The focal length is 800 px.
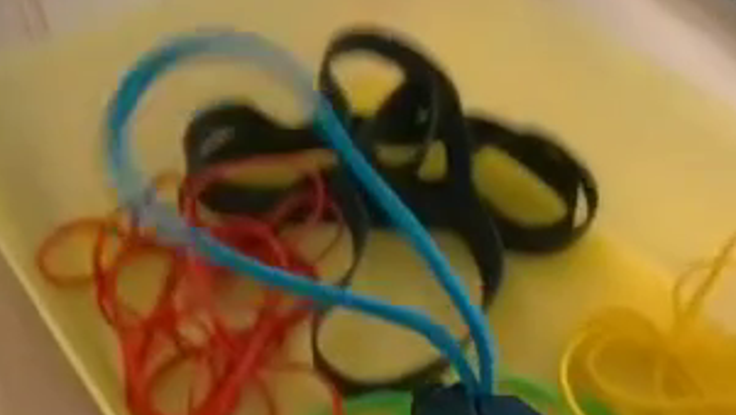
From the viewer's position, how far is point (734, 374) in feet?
0.756

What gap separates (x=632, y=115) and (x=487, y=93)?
0.056m

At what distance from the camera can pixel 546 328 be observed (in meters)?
0.250

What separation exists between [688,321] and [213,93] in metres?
0.190

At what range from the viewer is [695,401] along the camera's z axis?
0.730 ft

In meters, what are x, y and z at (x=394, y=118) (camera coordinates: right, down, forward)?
(0.010, -0.031, 0.283)

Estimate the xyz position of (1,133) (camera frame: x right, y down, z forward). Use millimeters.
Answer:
(-131, -26, 295)

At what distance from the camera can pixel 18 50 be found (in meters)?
0.376

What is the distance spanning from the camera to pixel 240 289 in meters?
0.265

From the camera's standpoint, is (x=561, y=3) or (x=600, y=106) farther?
(x=561, y=3)

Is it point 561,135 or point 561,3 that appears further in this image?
point 561,3

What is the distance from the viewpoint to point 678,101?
315 mm

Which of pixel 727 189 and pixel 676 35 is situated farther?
pixel 676 35

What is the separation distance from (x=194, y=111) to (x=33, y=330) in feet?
0.324

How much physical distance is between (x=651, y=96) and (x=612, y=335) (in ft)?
0.376

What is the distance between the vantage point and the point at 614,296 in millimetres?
258

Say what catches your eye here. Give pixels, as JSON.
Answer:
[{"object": "thin blue rubber band", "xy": [250, 155]}]

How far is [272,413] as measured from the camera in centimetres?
23.6
